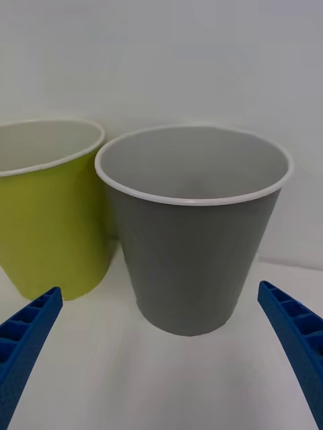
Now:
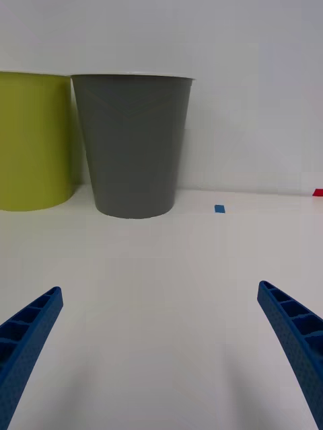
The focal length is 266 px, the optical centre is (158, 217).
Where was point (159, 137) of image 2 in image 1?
[227, 262]
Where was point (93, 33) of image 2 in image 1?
[133, 64]
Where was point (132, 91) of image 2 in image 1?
[191, 223]
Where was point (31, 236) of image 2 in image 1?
[56, 368]
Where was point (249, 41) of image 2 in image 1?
out of view
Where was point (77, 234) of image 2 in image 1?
[112, 368]
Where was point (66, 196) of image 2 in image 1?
[102, 273]
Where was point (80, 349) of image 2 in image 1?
out of view
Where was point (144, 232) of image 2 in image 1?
[197, 372]
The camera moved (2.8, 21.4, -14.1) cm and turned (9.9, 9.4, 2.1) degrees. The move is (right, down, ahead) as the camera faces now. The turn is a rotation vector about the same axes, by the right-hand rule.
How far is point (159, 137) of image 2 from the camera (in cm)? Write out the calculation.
Same point in image 1: (227, 262)
Lens distortion: small
Corrected for the turn = (227, 262) rotated by (-9.9, -9.4, -2.1) degrees = (186, 307)
Parallax in y = 307 - 137 = 170 px
Pixels from centre = 307 - 217 = 90 px
Depth = (focal length × move down - pixels from centre × move ahead) / parallax = (266 × 21.4 - 90 × (-14.1)) / 170 = (5692.4 - (-1269)) / 170 = 6961.4 / 170 = 40.9 cm
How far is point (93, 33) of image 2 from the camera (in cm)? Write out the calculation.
Same point in image 1: (133, 64)
Lens distortion: too large to triangulate
Depth ≈ 49.1 cm
